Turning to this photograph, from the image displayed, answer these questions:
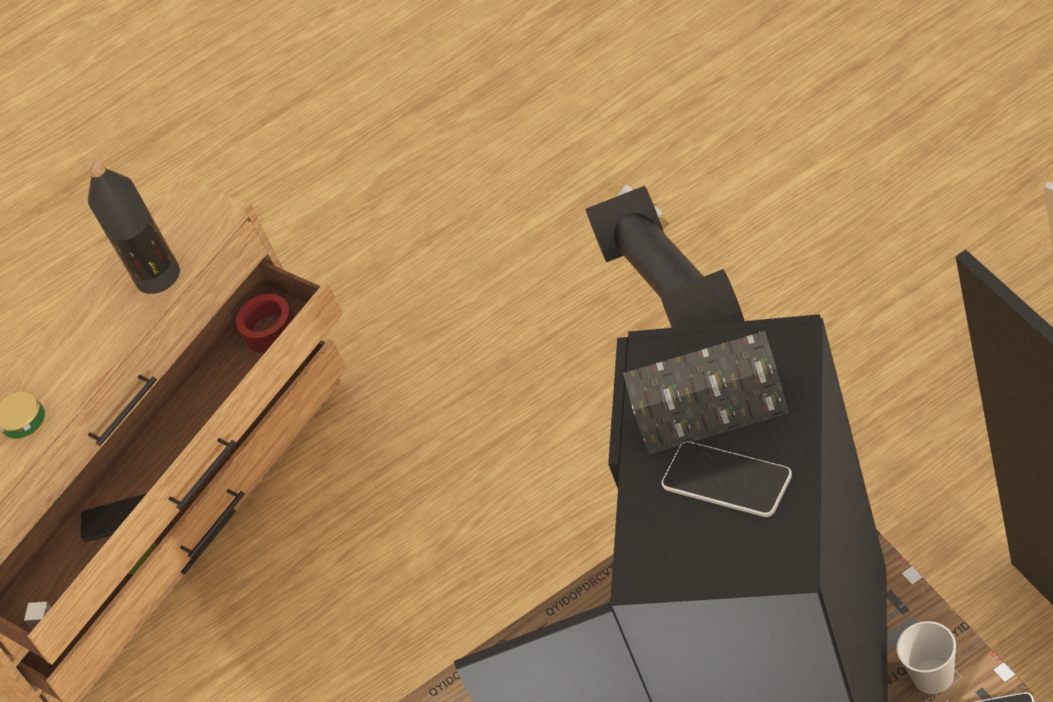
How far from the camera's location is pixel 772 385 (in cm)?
307.3

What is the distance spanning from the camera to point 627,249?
3606mm

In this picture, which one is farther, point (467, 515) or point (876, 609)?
point (467, 515)

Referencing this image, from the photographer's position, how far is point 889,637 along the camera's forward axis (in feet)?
11.77

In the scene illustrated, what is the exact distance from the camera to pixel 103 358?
4.55 meters

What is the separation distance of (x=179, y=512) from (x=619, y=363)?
71.87 inches

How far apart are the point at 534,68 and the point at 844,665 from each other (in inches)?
104.42

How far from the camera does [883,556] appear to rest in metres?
3.63

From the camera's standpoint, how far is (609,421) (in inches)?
192.73

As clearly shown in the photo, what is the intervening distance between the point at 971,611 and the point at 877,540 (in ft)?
3.07

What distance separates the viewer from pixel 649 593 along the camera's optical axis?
3.01 meters

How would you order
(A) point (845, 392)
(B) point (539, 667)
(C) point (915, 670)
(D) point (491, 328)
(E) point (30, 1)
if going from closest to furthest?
(B) point (539, 667) → (C) point (915, 670) → (A) point (845, 392) → (D) point (491, 328) → (E) point (30, 1)

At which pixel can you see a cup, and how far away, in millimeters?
(928, 656), 3540 millimeters

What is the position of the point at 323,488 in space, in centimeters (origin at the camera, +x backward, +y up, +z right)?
(-496.9, -27.1, -39.9)

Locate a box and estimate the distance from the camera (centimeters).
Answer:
(706, 393), 306.3 centimeters

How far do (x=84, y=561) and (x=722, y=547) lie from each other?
6.086ft

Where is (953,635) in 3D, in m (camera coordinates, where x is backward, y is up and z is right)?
(-3.469, -0.392, 0.587)

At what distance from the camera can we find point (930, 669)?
3.54 meters

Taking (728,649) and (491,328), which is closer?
(728,649)
